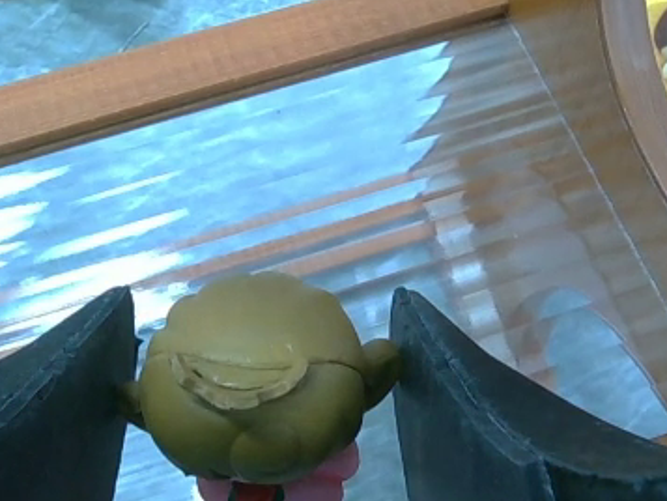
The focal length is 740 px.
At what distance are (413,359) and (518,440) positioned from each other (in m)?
0.030

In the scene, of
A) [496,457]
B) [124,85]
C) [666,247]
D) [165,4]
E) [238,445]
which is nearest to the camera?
[496,457]

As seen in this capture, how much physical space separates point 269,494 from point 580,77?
0.110 m

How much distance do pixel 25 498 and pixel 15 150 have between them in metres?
0.122

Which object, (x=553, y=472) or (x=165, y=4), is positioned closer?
(x=553, y=472)

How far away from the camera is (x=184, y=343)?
0.117 metres

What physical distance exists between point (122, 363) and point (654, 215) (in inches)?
4.34

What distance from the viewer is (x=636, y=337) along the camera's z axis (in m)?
0.172

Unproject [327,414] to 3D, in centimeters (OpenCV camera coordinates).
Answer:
(-0.1, 2.5, 11.6)

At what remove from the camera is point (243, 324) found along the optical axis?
120mm

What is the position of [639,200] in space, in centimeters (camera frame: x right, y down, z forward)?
(6.4, -1.0, 15.7)

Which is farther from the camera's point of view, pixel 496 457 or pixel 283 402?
pixel 283 402

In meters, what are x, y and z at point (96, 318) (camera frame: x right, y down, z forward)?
(-0.038, 0.011, 0.115)

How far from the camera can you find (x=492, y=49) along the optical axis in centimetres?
18.7

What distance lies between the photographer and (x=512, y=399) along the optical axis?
92 mm

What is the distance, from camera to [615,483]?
4.0cm

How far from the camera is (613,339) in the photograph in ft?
0.595

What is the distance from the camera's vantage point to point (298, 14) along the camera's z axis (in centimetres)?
18.4

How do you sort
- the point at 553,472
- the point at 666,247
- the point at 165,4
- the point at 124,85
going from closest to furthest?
the point at 553,472 → the point at 666,247 → the point at 124,85 → the point at 165,4

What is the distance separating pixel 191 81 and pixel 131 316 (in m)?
0.074

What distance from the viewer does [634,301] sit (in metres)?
0.169

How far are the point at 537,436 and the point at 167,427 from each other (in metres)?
0.060

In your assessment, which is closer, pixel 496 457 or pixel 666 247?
pixel 496 457
